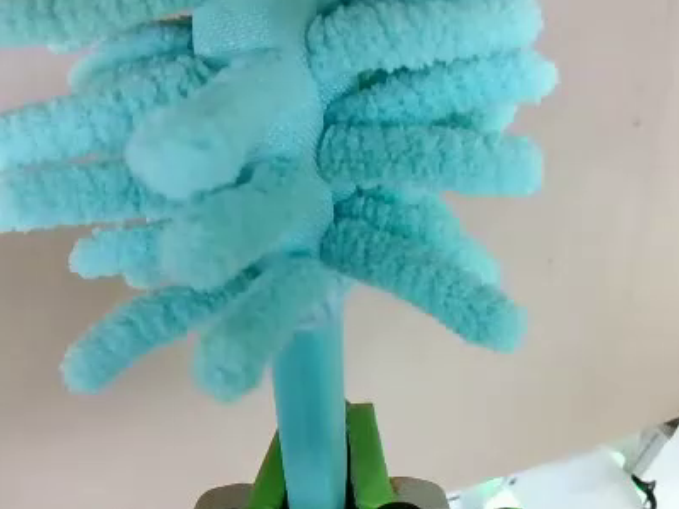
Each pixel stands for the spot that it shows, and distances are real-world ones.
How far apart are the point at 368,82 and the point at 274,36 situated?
0.02 metres

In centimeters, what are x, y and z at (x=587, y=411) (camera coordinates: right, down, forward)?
(19.5, 12.0, 44.5)

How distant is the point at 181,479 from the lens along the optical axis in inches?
14.95

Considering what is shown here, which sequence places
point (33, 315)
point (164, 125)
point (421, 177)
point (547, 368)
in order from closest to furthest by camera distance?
point (164, 125)
point (421, 177)
point (33, 315)
point (547, 368)

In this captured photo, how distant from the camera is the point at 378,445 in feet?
0.42

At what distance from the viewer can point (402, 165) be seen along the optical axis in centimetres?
8.9

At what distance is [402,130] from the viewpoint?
3.53 inches

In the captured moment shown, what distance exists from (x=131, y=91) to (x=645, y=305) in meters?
0.43

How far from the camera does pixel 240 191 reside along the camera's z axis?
7.8 cm

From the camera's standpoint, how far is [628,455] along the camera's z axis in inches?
67.64

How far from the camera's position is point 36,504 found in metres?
0.36

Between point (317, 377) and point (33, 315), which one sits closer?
point (317, 377)

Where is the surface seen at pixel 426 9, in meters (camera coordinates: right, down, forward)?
(0.012, -0.035, 0.082)

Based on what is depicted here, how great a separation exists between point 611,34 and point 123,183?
0.34 metres

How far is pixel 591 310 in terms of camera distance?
1.335ft

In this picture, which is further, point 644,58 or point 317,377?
point 644,58

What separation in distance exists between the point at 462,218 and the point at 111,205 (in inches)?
11.40

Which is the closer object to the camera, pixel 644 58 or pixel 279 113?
pixel 279 113

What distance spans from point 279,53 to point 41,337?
0.30 m

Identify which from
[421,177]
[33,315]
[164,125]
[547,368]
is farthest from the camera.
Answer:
[547,368]

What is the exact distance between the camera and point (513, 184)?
3.57 inches

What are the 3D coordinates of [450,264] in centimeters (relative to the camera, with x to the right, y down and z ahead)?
(1.7, 0.1, 9.2)

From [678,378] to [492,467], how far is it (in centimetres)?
17.9
